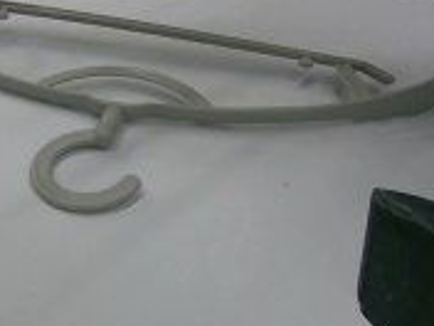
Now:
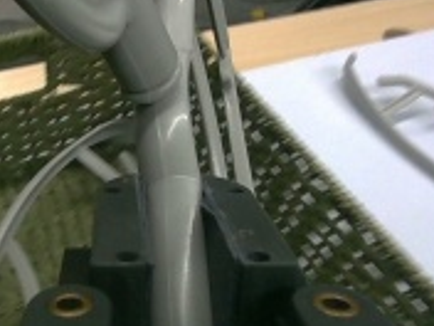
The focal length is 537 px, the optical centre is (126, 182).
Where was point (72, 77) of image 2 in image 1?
out of view
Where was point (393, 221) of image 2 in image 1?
out of view
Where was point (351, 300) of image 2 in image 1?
on the gripper
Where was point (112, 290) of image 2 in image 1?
on the gripper
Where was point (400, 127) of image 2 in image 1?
out of view
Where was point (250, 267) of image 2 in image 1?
on the gripper
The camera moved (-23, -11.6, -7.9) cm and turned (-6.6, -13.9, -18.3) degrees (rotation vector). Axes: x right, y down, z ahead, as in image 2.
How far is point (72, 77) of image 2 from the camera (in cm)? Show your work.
In image 1: out of view, so can't triangulate
Depth ≈ 36.9 cm
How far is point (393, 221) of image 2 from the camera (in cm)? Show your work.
In image 1: out of view, so can't triangulate
Depth ≈ 41.1 cm
